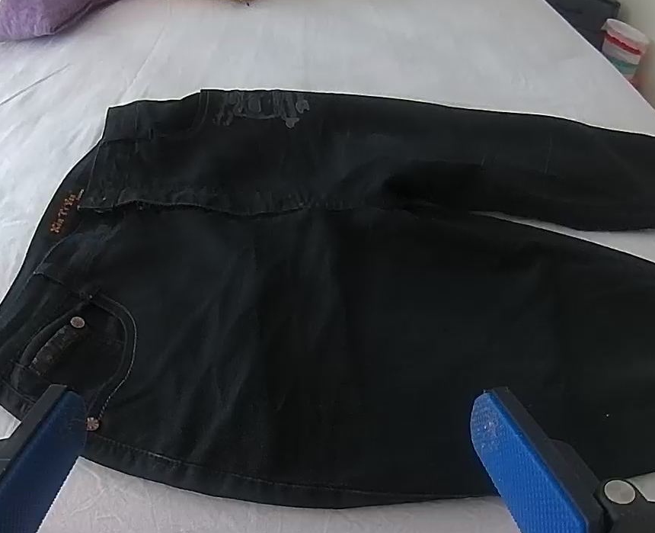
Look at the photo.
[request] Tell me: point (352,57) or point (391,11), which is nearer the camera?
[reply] Point (352,57), it seems.
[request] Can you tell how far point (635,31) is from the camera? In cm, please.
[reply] The camera is 157.1 cm from point (635,31).
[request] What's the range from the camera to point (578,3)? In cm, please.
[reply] The camera is 162.2 cm from point (578,3).
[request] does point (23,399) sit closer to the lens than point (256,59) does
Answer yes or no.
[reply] Yes
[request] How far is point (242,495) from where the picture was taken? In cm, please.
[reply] The depth is 28.2 cm.
